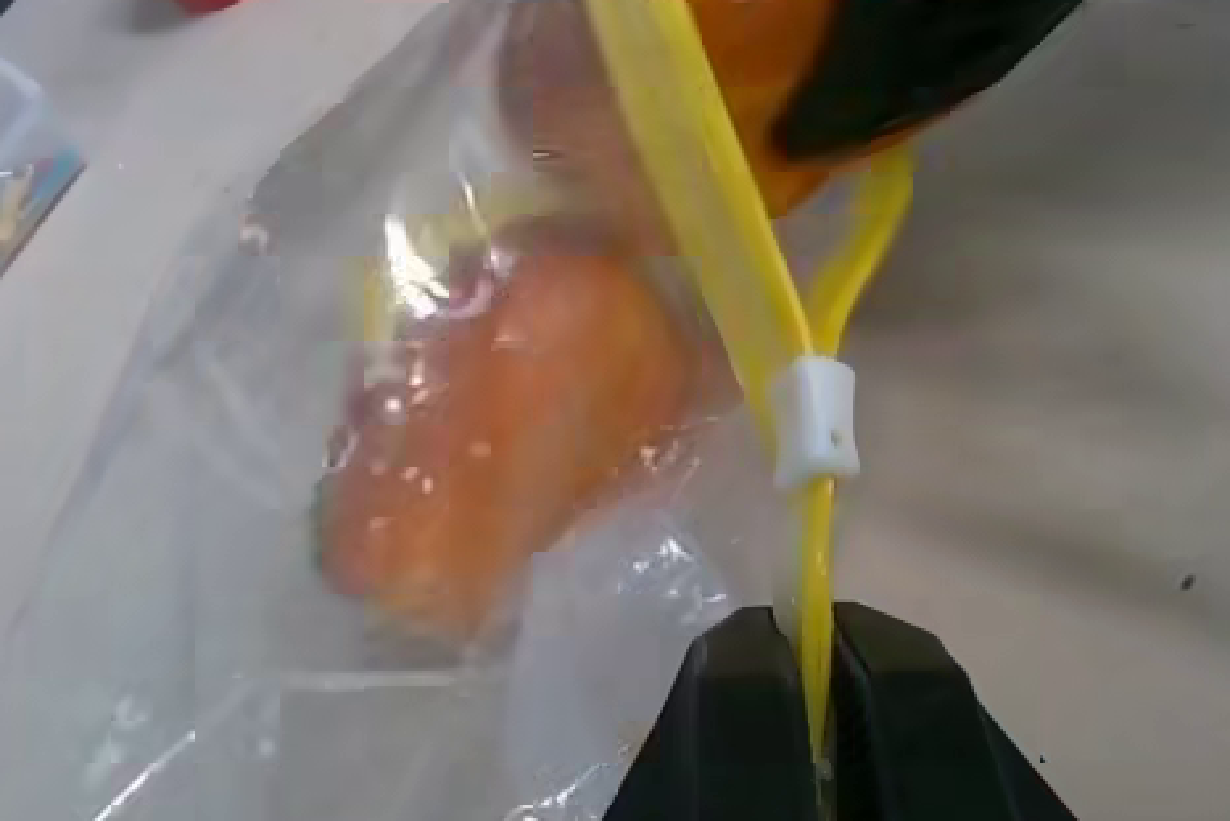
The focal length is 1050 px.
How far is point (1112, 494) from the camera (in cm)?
13.7
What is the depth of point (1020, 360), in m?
0.15
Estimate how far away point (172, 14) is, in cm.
41.5
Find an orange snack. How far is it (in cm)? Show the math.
Position in the image: (547, 373)
Edges: (341, 588), (634, 269)
Span in the image = sqrt((634 - 341)**2 + (588 - 269)**2) = 433 px
Actual span ~ 7.2 cm
Depth = focal length * actual span / span in the image = 1050 * 7.2 / 433 = 17.5 cm
